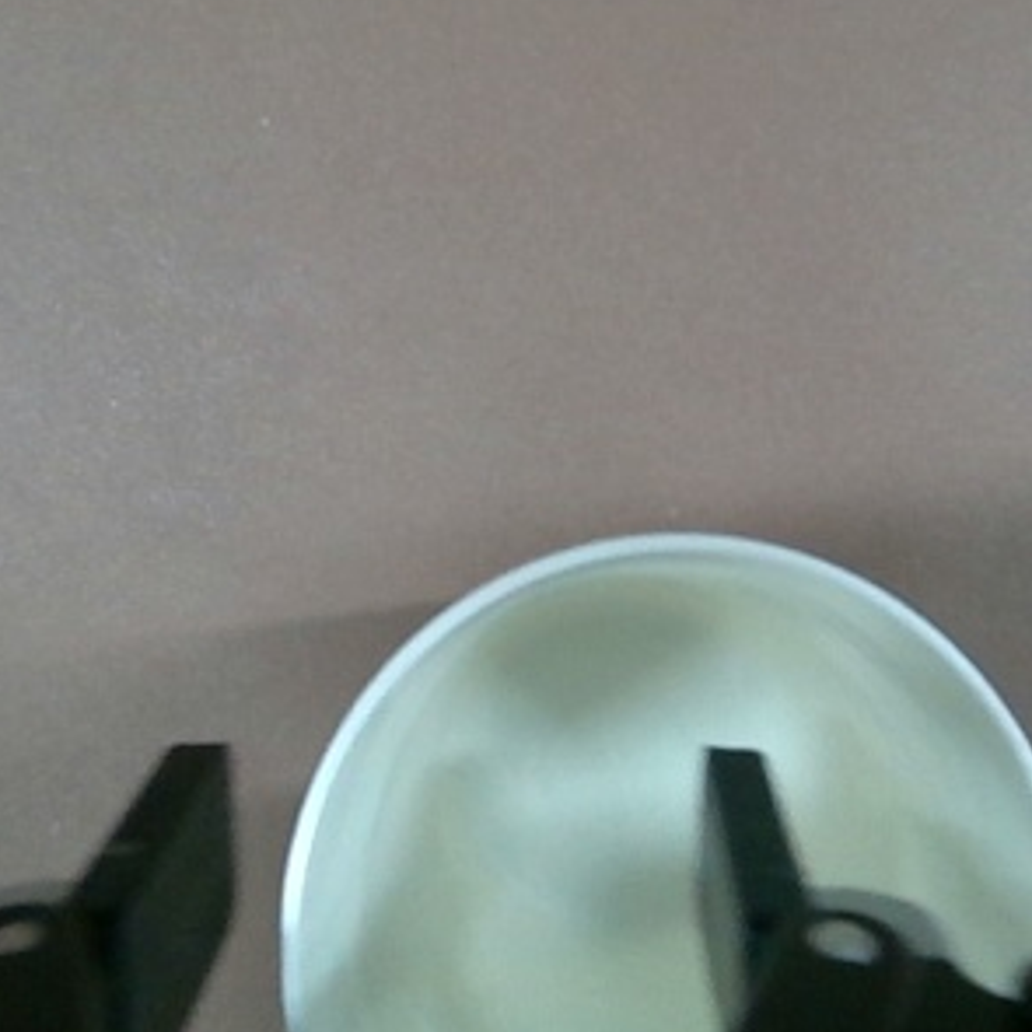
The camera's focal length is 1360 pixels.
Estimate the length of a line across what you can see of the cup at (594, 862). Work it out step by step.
Actual size ≈ 8.4 cm
Opposite edges: (285, 1014), (976, 675)
Size in pixels = sqrt((976 - 285)^2 + (1014 - 675)^2) = 770 px
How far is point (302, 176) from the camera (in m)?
0.218
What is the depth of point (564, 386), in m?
0.216
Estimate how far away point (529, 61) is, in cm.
22.1
